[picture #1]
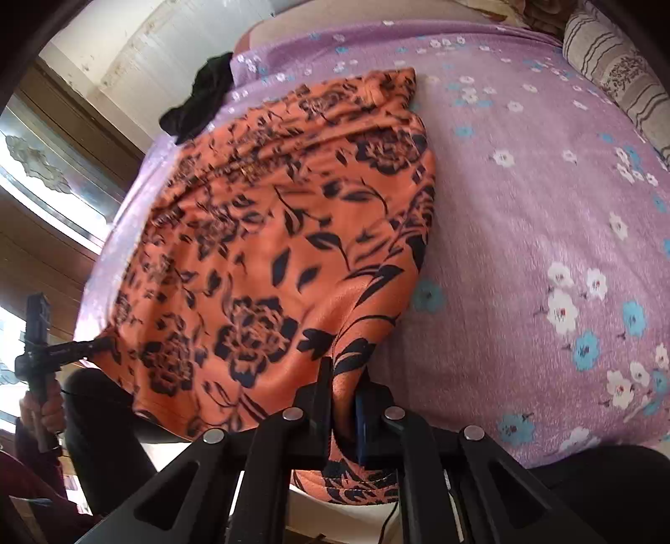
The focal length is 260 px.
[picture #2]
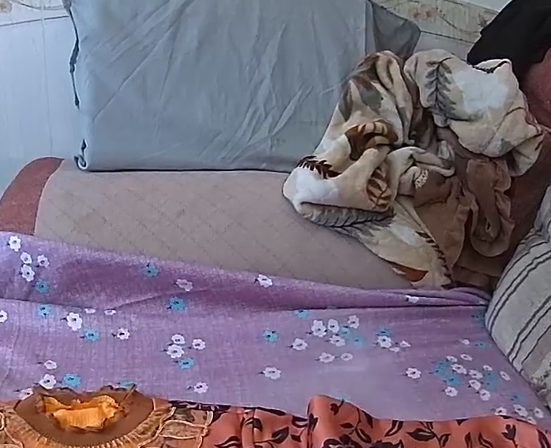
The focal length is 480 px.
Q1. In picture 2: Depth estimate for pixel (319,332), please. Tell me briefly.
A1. Somewhere near 0.695 m.

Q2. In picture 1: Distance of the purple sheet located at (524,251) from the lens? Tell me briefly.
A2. 0.136 m, roughly.

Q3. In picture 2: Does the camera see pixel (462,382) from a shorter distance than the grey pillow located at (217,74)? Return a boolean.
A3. true

